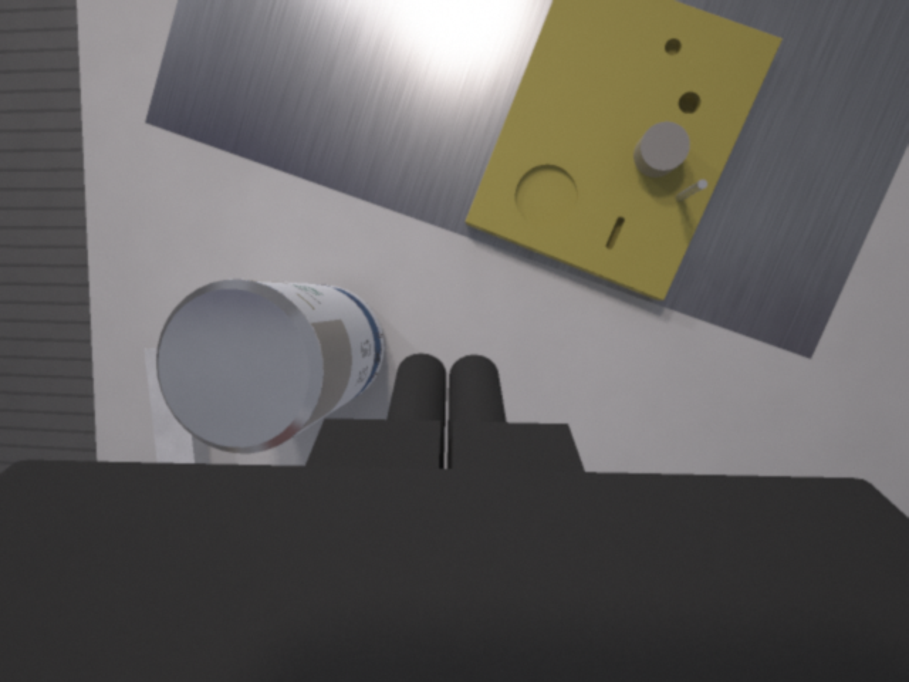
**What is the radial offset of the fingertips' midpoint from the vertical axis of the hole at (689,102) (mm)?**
around 169 millimeters

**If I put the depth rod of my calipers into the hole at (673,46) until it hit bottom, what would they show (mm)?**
around 6 millimeters

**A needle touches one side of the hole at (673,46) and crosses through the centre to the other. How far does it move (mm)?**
around 9 millimeters

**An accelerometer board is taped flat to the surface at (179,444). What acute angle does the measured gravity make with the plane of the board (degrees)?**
around 90 degrees

